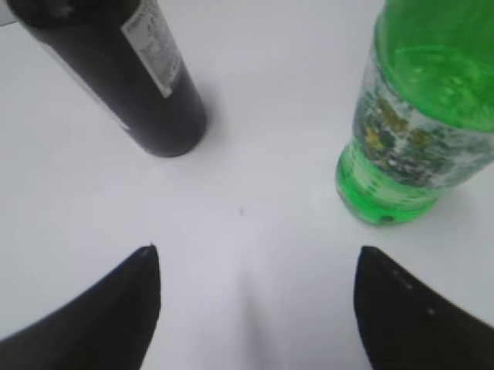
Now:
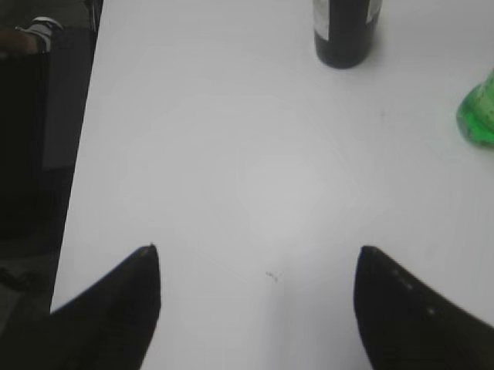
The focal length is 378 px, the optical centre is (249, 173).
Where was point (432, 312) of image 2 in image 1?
on the gripper
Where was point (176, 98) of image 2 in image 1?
out of view
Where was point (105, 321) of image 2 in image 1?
on the gripper
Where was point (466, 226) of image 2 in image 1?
hidden
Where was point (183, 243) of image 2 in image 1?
out of view
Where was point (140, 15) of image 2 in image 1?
out of view
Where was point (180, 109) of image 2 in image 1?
out of view
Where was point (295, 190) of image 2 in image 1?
hidden
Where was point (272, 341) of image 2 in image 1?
out of view
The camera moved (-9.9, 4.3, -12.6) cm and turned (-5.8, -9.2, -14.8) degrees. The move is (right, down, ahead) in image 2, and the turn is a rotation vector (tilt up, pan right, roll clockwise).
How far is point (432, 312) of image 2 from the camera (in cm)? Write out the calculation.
Match in image 1: it moves with the camera, so can't triangulate
Depth ≈ 8.0 cm
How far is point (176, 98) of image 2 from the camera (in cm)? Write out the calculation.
Match in image 1: out of view, so can't triangulate
Depth ≈ 41.6 cm
